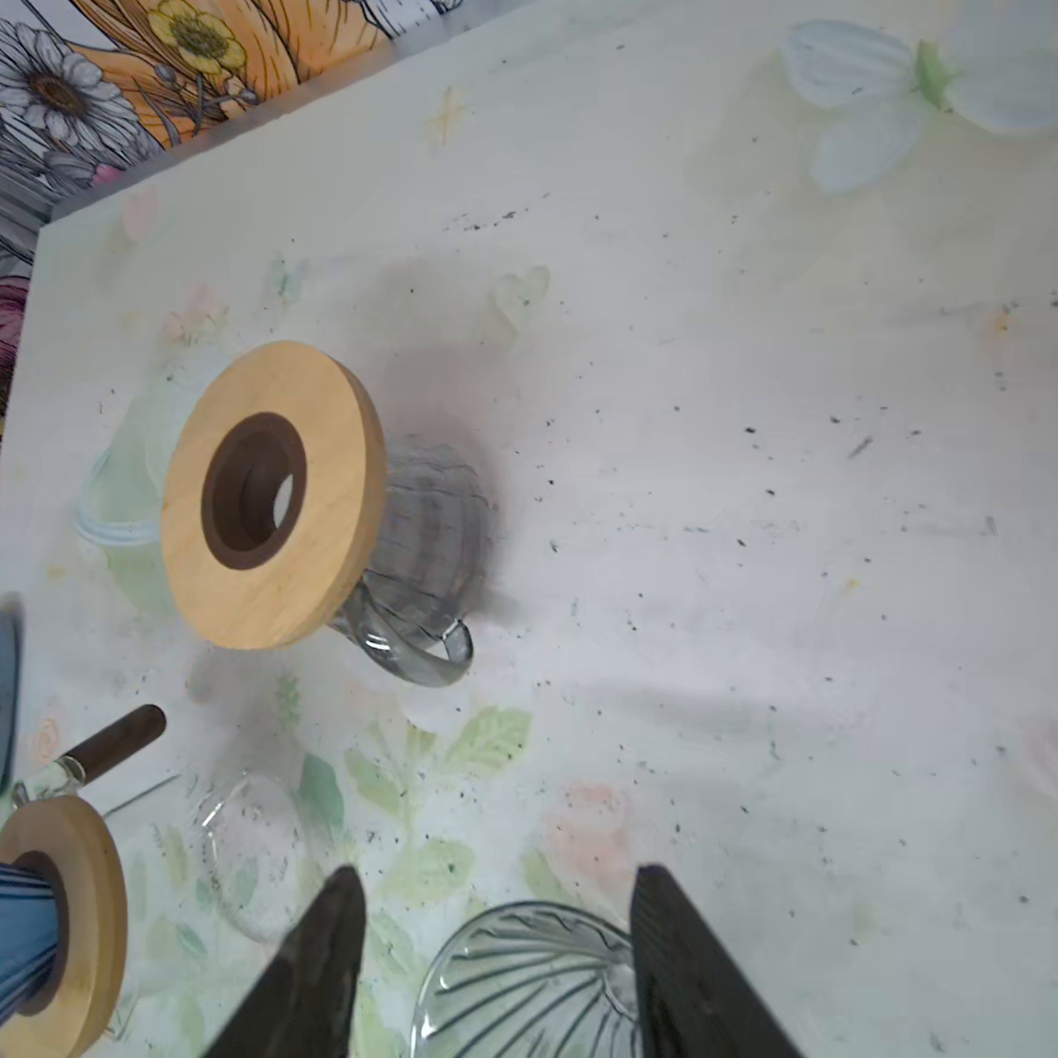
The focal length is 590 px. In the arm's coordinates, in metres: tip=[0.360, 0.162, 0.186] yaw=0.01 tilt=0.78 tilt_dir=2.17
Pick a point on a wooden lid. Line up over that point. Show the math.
Wooden lid: pixel (281, 420)
Spot straight below the gripper: (697, 748)
Offset right in the image ≈ -0.137 m
Offset up in the image ≈ 0.125 m
Image right, in the arm's axes = (cos(yaw), sin(yaw)) = (cos(0.01), sin(0.01)) = (1.000, 0.010)
Image up, in the arm's axes = (-sin(yaw), cos(yaw)) = (-0.010, 1.000)
Move = offset right * image right + offset up * image up = -0.137 * (1.000, 0.010) + 0.125 * (-0.010, 1.000) = (-0.138, 0.124) m
New position = tip + move = (0.360, 0.162) + (-0.138, 0.124) = (0.222, 0.286) m
Length of the move = sqrt((-0.138)^2 + 0.124^2) = 0.186 m
Lined up before moving (within 0.02 m)? 0.186 >= 0.02, so no
